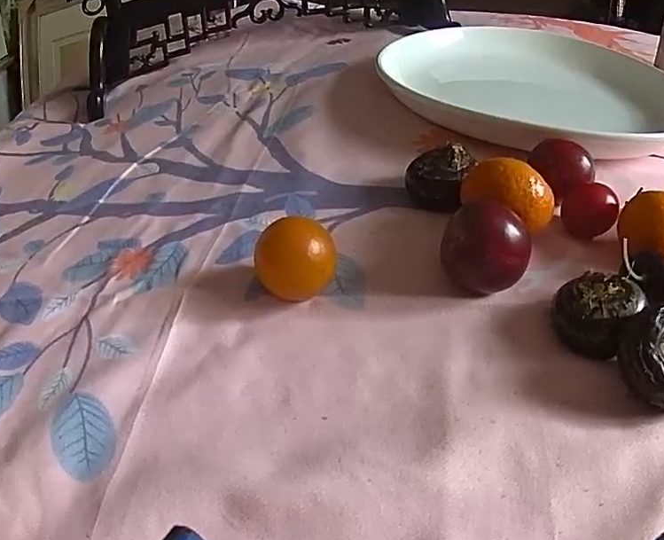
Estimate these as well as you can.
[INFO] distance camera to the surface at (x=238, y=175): 33.8 centimeters.
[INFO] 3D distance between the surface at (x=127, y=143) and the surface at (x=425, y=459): 35.3 centimeters.
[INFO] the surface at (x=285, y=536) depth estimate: 15.4 centimeters.
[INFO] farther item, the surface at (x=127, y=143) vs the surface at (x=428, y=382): The surface at (x=127, y=143).
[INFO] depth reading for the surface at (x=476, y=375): 19.9 centimeters.
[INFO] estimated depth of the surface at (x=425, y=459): 17.1 centimeters.
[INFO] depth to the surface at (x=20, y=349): 23.5 centimeters.
